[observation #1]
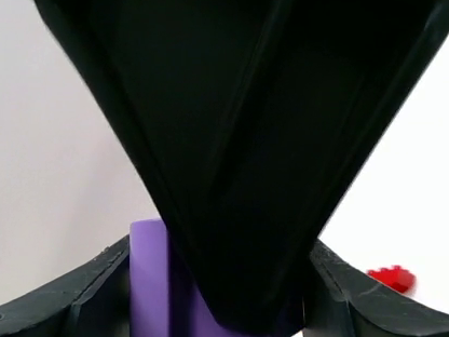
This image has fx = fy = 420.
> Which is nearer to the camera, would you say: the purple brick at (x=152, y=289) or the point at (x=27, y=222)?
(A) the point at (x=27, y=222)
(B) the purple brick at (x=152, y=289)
B
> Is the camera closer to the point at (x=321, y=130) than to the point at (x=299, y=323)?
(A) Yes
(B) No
A
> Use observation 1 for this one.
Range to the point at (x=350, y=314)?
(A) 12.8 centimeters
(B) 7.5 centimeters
B
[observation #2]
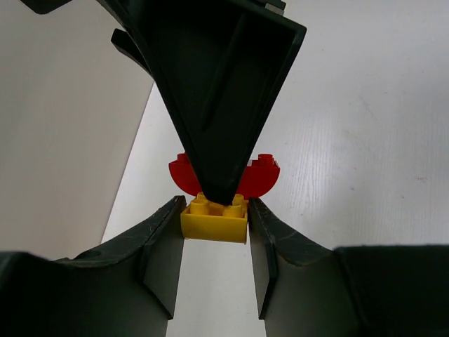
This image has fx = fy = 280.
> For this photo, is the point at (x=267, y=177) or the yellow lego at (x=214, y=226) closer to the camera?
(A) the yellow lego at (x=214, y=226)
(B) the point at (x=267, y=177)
A
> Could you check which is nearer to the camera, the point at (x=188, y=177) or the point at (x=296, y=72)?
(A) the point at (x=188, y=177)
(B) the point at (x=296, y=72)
A
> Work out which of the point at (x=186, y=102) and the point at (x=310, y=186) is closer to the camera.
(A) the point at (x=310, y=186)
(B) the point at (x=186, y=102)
B
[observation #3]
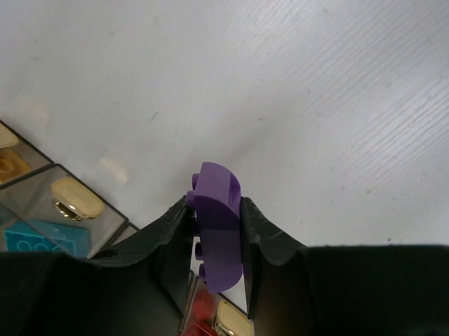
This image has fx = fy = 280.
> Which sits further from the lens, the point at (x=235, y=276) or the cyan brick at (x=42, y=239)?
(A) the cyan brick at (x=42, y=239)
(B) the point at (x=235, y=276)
A
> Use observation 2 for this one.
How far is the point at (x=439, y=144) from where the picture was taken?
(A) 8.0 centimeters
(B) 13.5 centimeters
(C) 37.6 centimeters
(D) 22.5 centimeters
C
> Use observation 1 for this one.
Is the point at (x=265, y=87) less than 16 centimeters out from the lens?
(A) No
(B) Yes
B
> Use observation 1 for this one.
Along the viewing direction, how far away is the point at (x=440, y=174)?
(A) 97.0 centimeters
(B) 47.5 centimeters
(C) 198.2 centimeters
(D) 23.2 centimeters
B
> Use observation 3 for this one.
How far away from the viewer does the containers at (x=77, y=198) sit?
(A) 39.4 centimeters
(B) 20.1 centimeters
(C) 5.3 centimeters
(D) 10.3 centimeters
B
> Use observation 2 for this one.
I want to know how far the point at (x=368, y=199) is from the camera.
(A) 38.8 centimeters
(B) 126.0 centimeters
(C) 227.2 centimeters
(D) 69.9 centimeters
A
